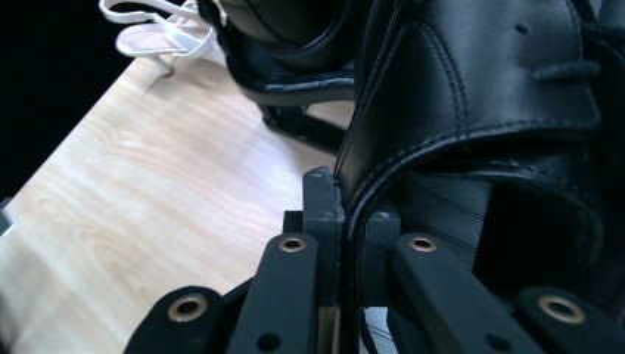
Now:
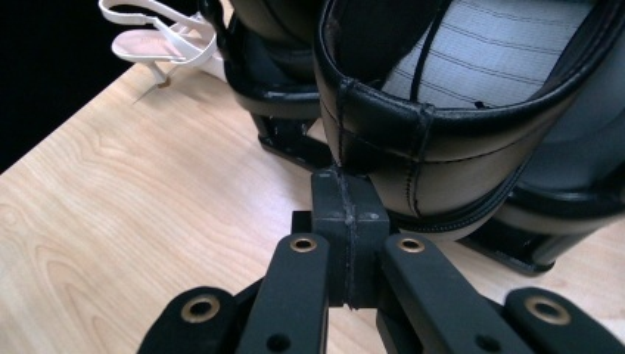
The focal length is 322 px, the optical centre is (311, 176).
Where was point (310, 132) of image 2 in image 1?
[310, 110]
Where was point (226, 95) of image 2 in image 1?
[228, 80]
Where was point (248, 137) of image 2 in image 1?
[253, 120]
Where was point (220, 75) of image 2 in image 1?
[220, 62]
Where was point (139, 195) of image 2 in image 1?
[162, 181]
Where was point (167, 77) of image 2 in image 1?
[170, 67]
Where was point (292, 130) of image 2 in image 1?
[293, 110]
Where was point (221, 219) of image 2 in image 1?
[238, 196]
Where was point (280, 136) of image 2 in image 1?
[282, 116]
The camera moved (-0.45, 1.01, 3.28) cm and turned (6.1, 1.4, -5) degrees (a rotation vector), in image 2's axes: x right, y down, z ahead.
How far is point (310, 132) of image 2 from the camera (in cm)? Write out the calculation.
Same point in image 1: (310, 110)
Lens distortion: small
Without the rotation = (310, 110) rotated by (-6.1, -1.4, 5) degrees = (306, 145)
Shift in y = 145 − 132 = 13 px
Pixels from centre = 145 − 176 = -31 px
Depth = (focal length × move down − pixels from centre × move ahead) ÷ shift = (322 × 1.01 − (-31) × 3.28) ÷ 13 = (325.22 − (-101.68)) ÷ 13 = 426.9 ÷ 13 = 32.8 cm
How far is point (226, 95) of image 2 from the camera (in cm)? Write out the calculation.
Same point in image 1: (228, 80)
Lens distortion: small
Without the rotation = (228, 80) rotated by (-6.1, -1.4, 5) degrees = (229, 109)
Shift in y = 109 − 95 = 14 px
Pixels from centre = 109 − 176 = -67 px
Depth = (focal length × move down − pixels from centre × move ahead) ÷ shift = (322 × 1.01 − (-67) × 3.28) ÷ 14 = (325.22 − (-219.76)) ÷ 14 = 544.98 ÷ 14 = 38.9 cm
